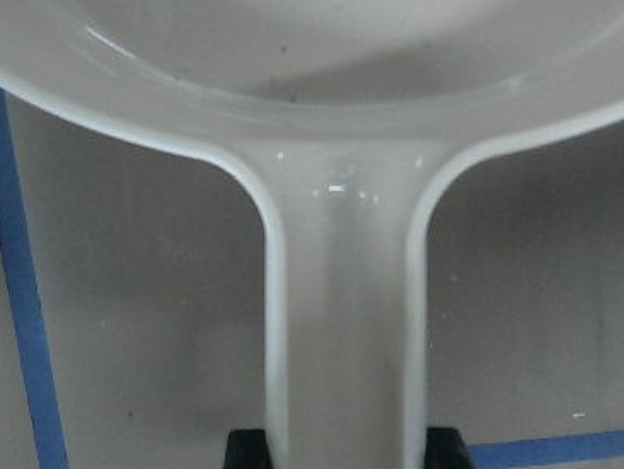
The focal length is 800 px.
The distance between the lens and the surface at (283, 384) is 0.154 metres.
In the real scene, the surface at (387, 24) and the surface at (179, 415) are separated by 0.142 metres, point to point.
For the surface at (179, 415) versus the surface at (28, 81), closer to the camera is the surface at (28, 81).
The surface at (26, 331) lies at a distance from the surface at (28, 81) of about 0.125 metres.
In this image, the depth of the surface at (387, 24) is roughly 0.208 metres.
